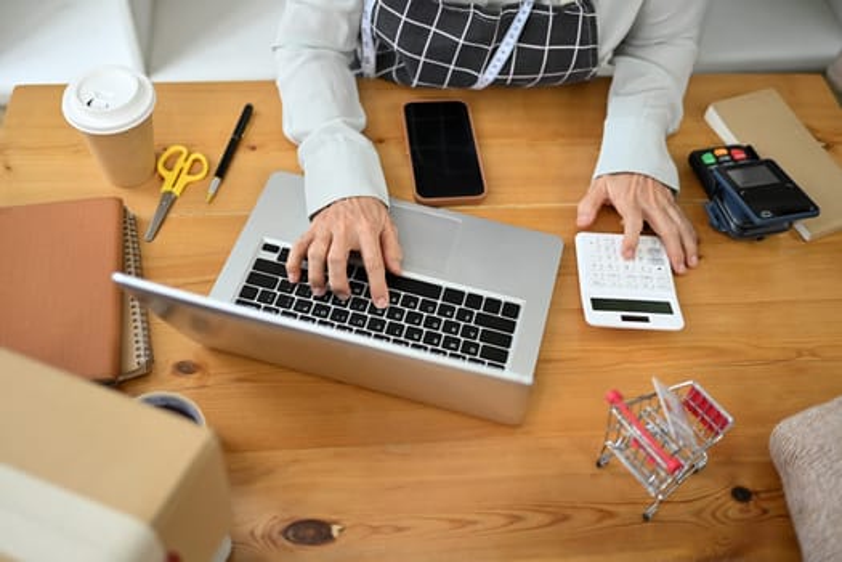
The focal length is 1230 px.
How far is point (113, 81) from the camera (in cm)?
117.8
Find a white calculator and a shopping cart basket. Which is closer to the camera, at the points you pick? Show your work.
White calculator: pixel (626, 283), depth ≈ 120.8 cm
Shopping cart basket: pixel (663, 435), depth ≈ 107.4 cm
Comparison: 107.4 < 120.8
Closer: shopping cart basket
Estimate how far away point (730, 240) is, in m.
1.271
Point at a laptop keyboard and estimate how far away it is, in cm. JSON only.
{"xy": [393, 323], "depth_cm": 115.6}
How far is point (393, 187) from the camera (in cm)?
127.6
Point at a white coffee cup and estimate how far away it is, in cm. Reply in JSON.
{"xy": [114, 121], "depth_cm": 116.5}
